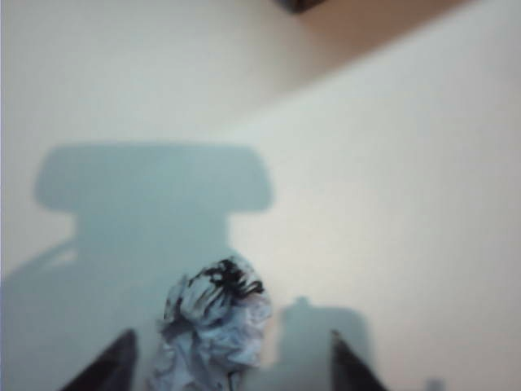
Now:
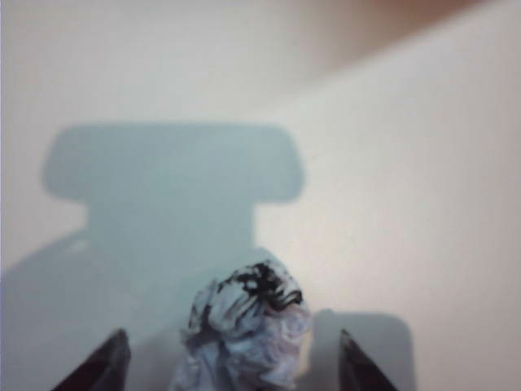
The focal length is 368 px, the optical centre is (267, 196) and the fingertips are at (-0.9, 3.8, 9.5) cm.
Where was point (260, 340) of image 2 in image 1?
[228, 326]
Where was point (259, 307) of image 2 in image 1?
[225, 297]
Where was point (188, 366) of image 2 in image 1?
[164, 352]
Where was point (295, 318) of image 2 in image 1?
[258, 306]
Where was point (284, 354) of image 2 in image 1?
[249, 338]
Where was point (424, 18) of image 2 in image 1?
[368, 43]
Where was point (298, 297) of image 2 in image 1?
[258, 287]
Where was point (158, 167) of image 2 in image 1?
[138, 181]
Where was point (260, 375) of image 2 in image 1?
[227, 356]
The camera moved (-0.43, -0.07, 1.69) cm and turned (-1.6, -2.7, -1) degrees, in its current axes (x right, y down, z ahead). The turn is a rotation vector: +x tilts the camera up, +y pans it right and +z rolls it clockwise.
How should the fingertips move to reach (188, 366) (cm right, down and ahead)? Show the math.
In image 1: (164, 352)
Lens distortion: small
Corrected for the turn = (164, 352) rotated by (1.6, 2.7, 1) degrees = (181, 337)
Disparity in y = 337 - 366 = -29 px
Pixels from centre = 337 - 196 = 141 px
Depth = (focal length * move down - pixels from centre * move ahead) / disparity = (368 * (-0.07) - 141 * 1.69) / (-29) = (-25.76 - 238.29) / (-29) = -264.05 / (-29) = 9.1 cm
Right of the camera = (x - centre x) * depth / focal length = (188 - 267) * 9.1 / 368 = -2.0 cm
Down from the camera = (y - centre y) * depth / focal length = (366 - 196) * 9.1 / 368 = 4.2 cm
From the fingertips = (right, down, depth) - fingertips = (-2.0, 4.2, 9.1) - (-0.9, 3.8, 9.5) = (-1.1, 0.4, -0.4) cm
Between the fingers? yes
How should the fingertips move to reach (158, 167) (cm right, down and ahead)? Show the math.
In image 1: (138, 181)
Lens distortion: small
Corrected for the turn = (138, 181) rotated by (1.6, 2.7, 1) degrees = (157, 169)
Disparity in y = 169 - 167 = 2 px, too small to triangulate
Estimated depth: about 12.5 cm
Right of the camera = (x - centre x) * depth / focal length = (158 - 267) * 12.5 / 368 = -3.7 cm
Down from the camera = (y - centre y) * depth / focal length = (167 - 196) * 12.5 / 368 = -1.0 cm
From the fingertips = (right, down, depth) - fingertips = (-3.7, -1.0, 12.5) - (-0.9, 3.8, 9.5) = (-2.8, -4.8, 3.0) cm
Between the fingers? no
